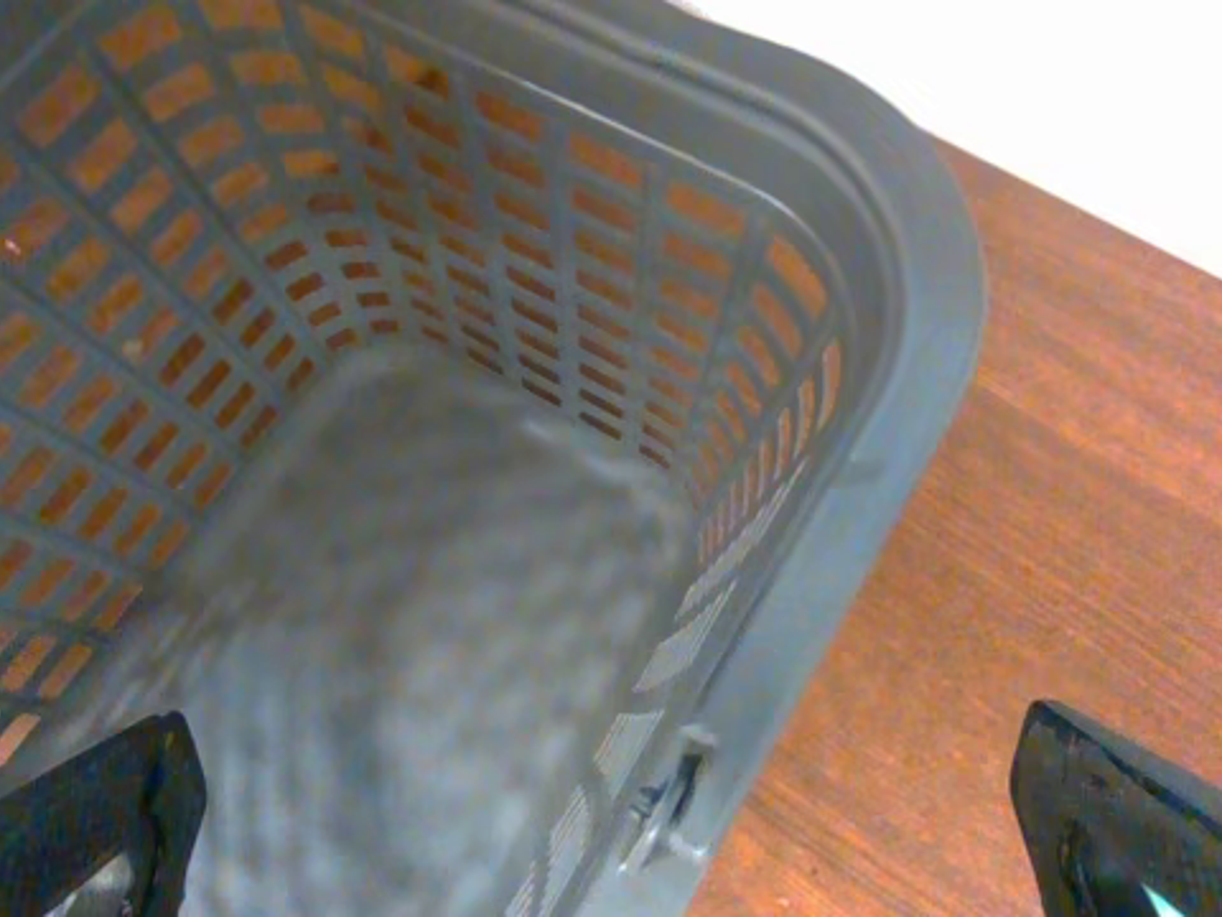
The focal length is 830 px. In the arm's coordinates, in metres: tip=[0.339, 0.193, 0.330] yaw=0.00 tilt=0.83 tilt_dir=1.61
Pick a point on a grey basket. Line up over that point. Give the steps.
Grey basket: pixel (148, 202)
Where the gripper would land: (632, 777)
Offset right in the image ~ -0.182 m
Offset up in the image ~ 0.198 m
Image right, in the arm's axes = (cos(yaw), sin(yaw)) = (cos(0.00), sin(0.00)) = (1.000, 0.000)
Image up, in the arm's axes = (-sin(yaw), cos(yaw)) = (0.000, 1.000)
Move = offset right * image right + offset up * image up = -0.182 * (1.000, 0.000) + 0.198 * (0.000, 1.000) = (-0.182, 0.198) m
Goal = tip + move = (0.339, 0.193) + (-0.182, 0.198) = (0.157, 0.391) m
Distance to move = sqrt((-0.182)**2 + 0.198**2) = 0.269 m
Lined up already (within 0.02 m)? 0.269 >= 0.02, so no
